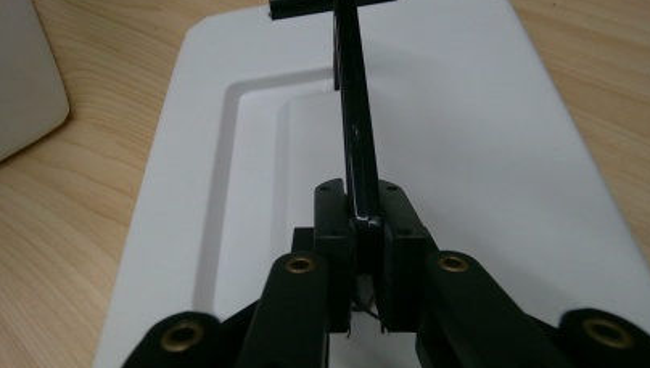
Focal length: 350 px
The lid at (470,151): how much farther than the surface at (369,142)?
a. 6.8 in b. 3.0 in c. 4.5 in d. 2.0 in
b

Taking 2.9 in as the threshold, is the surface at (639,58) beyond it from the camera?
a. Yes b. No
a

Work out how far the surface at (367,159) is from the camera's viewpoint.
a. 3.5 in b. 9.7 in c. 5.8 in d. 2.1 in
a

How much further from the camera does the surface at (240,206) appear to be than the surface at (580,246)?
a. 4.2 in b. 2.1 in
b

Is the surface at (592,23) farther from the camera than the surface at (583,187), or is it the other way around?
a. the surface at (592,23) b. the surface at (583,187)
a

Find the distance between the lid at (470,151) and the surface at (639,58).
a. 4.1 in b. 6.5 in c. 2.6 in
a

How far is the surface at (583,187) to the surface at (592,23)?
a. 9.5 in b. 6.4 in c. 14.1 in d. 4.3 in
d

